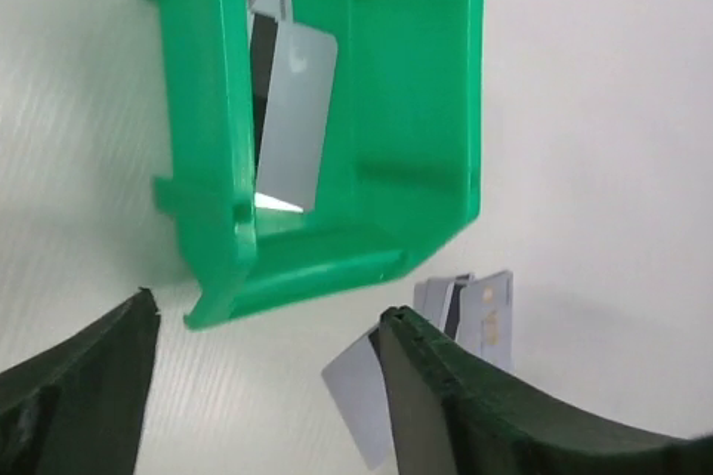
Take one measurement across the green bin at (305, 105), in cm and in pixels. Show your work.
Actual size ≈ 12.8 cm
Endpoints: (169, 105), (480, 105)
Apparent size = 480 - 169 = 311 px
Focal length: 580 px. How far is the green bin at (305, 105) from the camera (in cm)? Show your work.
Distance = focal length · actual size / apparent size = 580 · 12.8 / 311 = 23.9 cm
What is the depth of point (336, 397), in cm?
33.3
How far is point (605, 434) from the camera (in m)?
0.069
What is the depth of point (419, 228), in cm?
27.4
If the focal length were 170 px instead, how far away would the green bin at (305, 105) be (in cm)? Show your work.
Distance = focal length · actual size / apparent size = 170 · 12.8 / 311 = 7.0 cm
